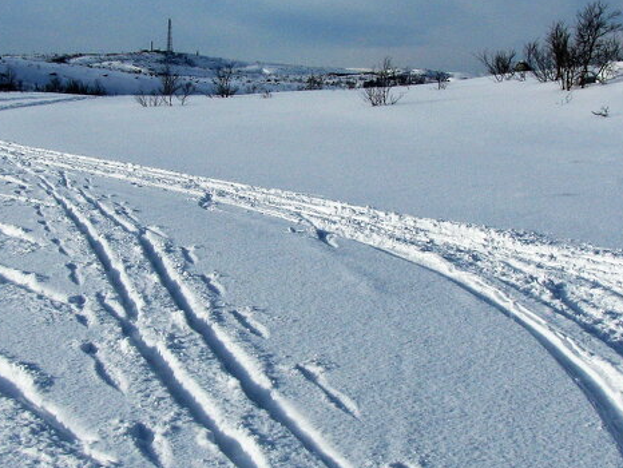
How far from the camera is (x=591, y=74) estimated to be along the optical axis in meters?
15.6

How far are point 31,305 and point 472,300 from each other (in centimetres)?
212

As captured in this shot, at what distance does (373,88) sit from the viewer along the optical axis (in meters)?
19.0

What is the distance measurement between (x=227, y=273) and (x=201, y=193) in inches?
103

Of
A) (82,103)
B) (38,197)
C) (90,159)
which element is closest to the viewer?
(38,197)

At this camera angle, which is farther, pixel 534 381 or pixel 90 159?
pixel 90 159

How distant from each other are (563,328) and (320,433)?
145 centimetres

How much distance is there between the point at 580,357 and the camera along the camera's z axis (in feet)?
10.1

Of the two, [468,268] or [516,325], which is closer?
[516,325]

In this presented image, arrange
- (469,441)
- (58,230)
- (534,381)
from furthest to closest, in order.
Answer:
(58,230)
(534,381)
(469,441)

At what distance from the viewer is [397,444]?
2.36 metres

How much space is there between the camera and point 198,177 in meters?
7.58

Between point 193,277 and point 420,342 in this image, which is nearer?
point 420,342

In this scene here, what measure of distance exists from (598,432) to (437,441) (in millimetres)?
535

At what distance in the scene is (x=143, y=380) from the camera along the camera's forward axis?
281cm

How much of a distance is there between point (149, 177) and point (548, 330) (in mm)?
5186

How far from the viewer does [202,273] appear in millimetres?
4199

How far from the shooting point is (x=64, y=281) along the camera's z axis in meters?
4.04

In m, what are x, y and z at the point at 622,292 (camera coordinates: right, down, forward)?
(1.55, 0.29, 3.84)

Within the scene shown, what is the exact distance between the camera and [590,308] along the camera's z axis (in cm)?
363

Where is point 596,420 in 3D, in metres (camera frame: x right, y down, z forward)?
(0.95, 0.62, 2.55)

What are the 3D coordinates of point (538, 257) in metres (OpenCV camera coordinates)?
(1.32, 0.14, 4.50)

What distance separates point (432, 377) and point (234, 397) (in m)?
0.75
